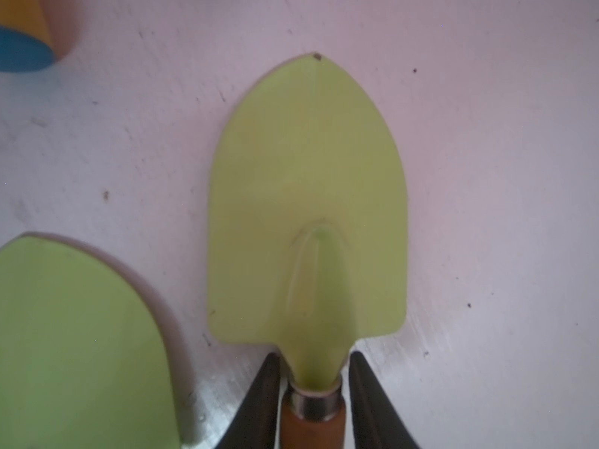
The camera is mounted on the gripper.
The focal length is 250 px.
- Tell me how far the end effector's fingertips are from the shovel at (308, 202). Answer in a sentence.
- The straight-line distance between the gripper tips and the shovel at (308, 202) is 0.058 meters.
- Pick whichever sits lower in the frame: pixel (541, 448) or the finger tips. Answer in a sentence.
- In the frame, pixel (541, 448) appears lower than the finger tips.
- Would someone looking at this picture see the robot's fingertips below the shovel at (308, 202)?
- Yes.
